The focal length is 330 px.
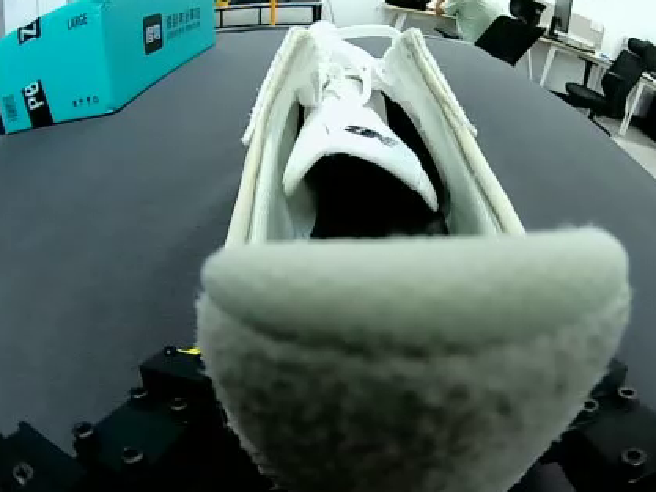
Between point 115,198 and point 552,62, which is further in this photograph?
point 552,62

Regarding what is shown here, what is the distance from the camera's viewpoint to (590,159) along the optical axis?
27.8 centimetres

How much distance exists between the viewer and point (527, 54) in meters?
2.25

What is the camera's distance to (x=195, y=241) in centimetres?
18.4

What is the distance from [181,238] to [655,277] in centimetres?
32.6

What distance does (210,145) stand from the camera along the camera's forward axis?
0.27 meters

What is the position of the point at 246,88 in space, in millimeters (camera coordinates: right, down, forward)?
(-109, -192, 376)

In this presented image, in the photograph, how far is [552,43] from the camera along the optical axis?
199.8cm

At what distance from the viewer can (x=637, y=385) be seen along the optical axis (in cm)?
10.4

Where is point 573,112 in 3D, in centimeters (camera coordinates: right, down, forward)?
(39.6, -21.4, 40.0)

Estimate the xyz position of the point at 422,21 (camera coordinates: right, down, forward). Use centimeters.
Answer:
(70.9, -183.0, 217.5)

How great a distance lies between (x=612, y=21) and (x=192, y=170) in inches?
170.33

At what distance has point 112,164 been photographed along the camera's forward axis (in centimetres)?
24.7

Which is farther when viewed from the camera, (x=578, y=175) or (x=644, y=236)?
(x=578, y=175)

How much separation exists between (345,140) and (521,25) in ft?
6.84

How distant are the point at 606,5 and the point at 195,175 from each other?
4.25 meters

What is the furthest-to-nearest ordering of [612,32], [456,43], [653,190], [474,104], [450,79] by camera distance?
1. [612,32]
2. [456,43]
3. [450,79]
4. [474,104]
5. [653,190]

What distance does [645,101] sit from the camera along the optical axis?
240.0 centimetres

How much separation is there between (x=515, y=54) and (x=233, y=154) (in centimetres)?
218.2

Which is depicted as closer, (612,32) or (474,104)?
(474,104)

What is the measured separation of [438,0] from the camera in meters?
1.89

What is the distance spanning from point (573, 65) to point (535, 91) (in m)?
3.25

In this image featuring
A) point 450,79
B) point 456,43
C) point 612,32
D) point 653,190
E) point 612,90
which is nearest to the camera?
point 653,190
